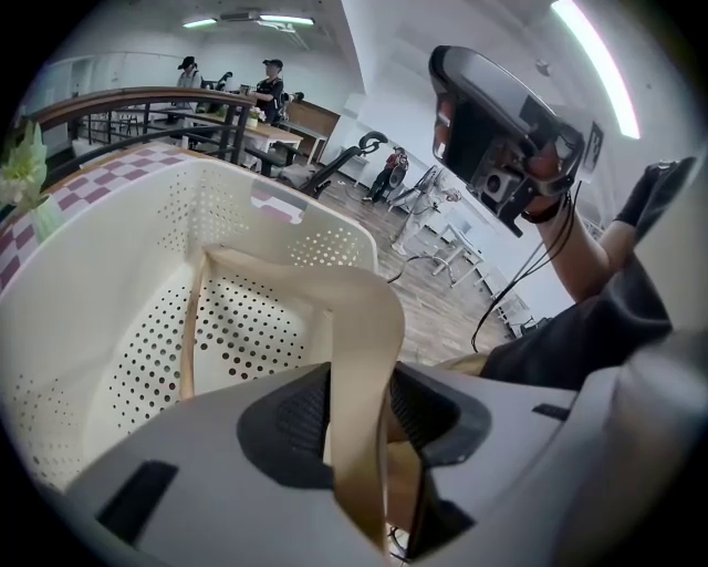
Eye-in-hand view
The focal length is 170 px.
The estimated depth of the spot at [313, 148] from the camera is 3.1 m.
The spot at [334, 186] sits 3.2 m from the camera.
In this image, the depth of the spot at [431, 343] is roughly 1.5 m.
